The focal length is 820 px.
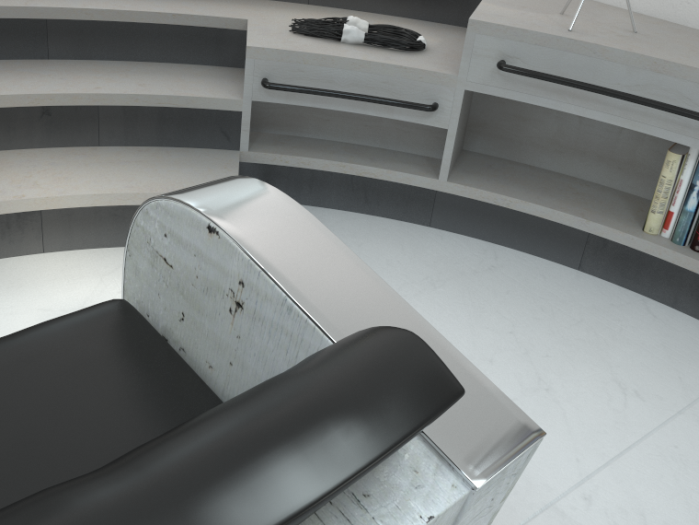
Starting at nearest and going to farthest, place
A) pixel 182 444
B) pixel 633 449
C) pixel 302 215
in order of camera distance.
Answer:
1. pixel 182 444
2. pixel 302 215
3. pixel 633 449

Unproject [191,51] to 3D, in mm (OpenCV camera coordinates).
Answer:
(-549, -734, 2813)

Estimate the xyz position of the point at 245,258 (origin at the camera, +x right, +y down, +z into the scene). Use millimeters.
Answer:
(-144, -6, 1123)

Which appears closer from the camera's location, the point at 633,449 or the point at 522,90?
the point at 633,449

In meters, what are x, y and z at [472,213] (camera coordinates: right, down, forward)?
(0.40, -0.16, 2.66)

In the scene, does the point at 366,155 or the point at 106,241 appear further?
the point at 366,155

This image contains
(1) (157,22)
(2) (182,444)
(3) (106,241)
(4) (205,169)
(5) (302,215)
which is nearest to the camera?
(2) (182,444)

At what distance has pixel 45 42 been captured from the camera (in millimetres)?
2662

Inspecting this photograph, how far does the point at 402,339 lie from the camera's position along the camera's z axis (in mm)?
868

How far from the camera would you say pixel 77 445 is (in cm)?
109

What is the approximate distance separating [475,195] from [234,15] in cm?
105

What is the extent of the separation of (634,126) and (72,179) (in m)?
1.62

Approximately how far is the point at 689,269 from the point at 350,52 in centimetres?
121

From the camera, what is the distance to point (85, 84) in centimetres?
252

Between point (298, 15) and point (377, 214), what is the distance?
80cm

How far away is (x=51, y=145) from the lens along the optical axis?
2.49m

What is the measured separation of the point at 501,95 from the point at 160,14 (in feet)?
3.87

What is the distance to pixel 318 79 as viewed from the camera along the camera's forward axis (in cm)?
255

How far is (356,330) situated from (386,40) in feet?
5.84

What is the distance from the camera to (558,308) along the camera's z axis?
93.2 inches

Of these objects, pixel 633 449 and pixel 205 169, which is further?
pixel 205 169

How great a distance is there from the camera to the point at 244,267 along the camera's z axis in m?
1.13

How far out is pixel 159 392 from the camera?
3.93 feet
